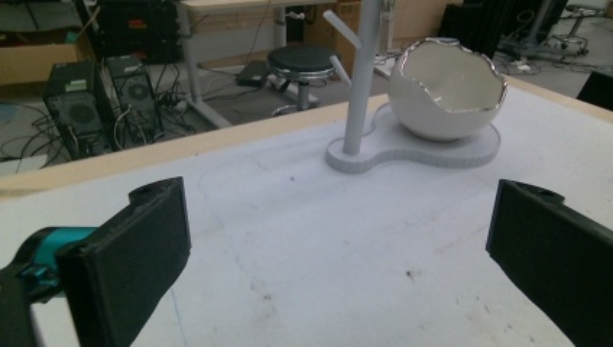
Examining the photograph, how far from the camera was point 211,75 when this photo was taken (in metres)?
2.323

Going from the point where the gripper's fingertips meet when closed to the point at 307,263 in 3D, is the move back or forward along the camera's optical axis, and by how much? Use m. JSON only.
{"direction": "forward", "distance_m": 0.144}

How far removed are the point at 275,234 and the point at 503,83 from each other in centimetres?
32.1

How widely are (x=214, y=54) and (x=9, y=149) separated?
3.592 ft

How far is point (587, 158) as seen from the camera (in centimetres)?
40.6

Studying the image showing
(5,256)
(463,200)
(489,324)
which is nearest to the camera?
(489,324)

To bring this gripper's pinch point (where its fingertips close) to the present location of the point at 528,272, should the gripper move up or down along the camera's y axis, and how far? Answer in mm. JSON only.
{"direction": "down", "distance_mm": 17}

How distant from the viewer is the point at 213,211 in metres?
0.301

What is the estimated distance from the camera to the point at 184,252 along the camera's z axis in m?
0.089

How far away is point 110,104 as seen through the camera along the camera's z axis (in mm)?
1452

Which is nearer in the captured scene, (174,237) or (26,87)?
(174,237)

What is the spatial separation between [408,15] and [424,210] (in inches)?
122.60

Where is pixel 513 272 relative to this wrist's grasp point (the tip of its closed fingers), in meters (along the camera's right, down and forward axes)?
(0.046, 0.019, -0.030)

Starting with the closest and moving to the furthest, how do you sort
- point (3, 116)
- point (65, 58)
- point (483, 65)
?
point (483, 65) → point (3, 116) → point (65, 58)

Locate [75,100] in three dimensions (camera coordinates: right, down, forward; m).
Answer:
(-0.894, -0.283, 1.206)

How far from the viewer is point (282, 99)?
6.689ft

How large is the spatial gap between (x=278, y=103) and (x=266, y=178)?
1.704m

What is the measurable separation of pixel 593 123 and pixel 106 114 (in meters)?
1.589

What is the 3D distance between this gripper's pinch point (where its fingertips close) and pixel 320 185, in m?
0.225

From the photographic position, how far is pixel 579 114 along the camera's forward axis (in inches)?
20.27

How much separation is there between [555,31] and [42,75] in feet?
14.939

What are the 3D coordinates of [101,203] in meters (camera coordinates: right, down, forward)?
(-0.198, 0.029, 0.302)

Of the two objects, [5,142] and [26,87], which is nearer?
[5,142]

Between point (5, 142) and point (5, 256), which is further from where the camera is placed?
point (5, 142)

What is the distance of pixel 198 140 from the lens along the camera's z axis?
42.3 centimetres

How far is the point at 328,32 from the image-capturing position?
226.8 centimetres

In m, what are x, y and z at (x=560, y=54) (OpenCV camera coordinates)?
(2.426, -1.142, 2.979)
